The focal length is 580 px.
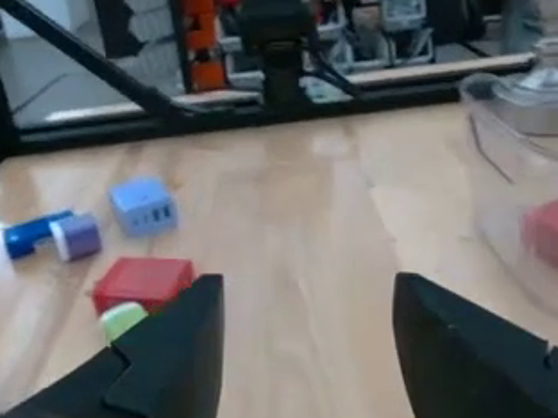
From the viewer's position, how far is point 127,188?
0.52 m

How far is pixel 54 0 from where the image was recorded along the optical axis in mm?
4581

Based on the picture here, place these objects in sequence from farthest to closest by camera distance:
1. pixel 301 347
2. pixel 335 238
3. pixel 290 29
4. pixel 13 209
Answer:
pixel 290 29 → pixel 13 209 → pixel 335 238 → pixel 301 347

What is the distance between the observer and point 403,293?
0.10 metres

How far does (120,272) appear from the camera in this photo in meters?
0.39

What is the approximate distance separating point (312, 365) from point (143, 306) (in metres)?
0.11

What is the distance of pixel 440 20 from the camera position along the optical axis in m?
2.29

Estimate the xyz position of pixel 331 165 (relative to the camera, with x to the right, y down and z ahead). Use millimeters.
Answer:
(52, -44, 583)

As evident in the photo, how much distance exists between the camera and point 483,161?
38.6 centimetres

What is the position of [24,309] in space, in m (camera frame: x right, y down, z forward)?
(-0.185, 0.073, 0.409)

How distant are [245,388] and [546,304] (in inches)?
7.41

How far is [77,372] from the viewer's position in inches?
2.62

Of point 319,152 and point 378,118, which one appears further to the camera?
point 378,118

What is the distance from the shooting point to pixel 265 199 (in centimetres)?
52.8

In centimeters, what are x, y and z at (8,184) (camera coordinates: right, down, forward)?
(-30.4, -2.7, 63.1)

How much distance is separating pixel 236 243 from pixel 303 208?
7.6 cm

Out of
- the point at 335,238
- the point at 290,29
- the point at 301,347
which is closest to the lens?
the point at 301,347

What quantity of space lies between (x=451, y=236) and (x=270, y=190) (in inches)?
6.95

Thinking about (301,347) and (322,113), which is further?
(322,113)

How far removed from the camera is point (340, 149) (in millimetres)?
614

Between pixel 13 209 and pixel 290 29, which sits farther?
pixel 290 29

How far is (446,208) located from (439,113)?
23.7 centimetres

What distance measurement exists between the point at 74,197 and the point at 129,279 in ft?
0.77
